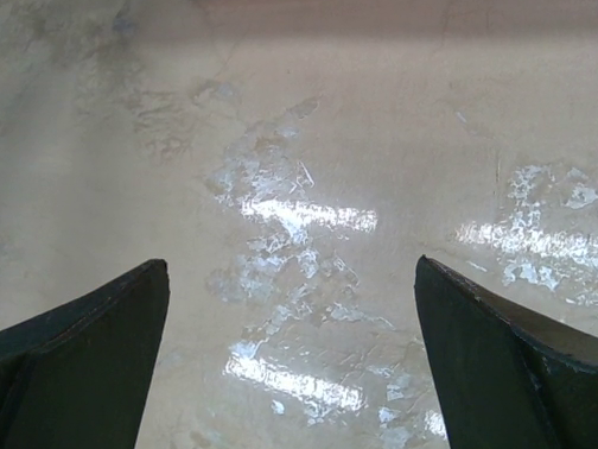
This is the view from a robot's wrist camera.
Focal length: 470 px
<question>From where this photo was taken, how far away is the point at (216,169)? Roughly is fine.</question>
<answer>15 in</answer>
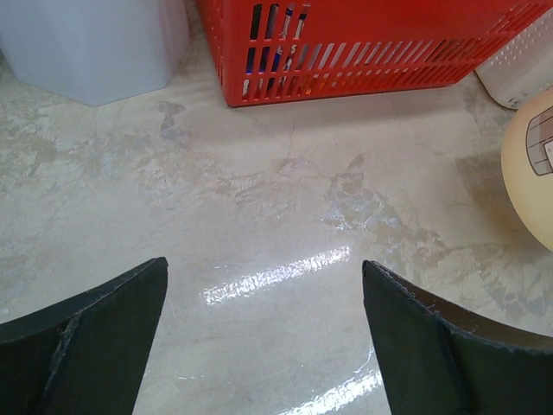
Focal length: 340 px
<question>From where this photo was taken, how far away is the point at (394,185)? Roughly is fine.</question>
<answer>17 in</answer>
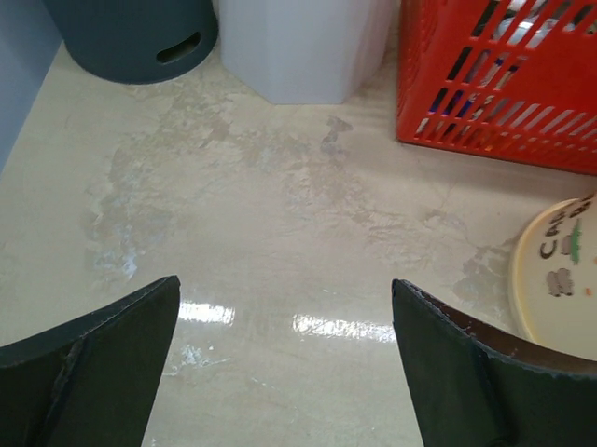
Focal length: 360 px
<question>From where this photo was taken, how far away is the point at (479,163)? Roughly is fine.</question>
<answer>17 in</answer>
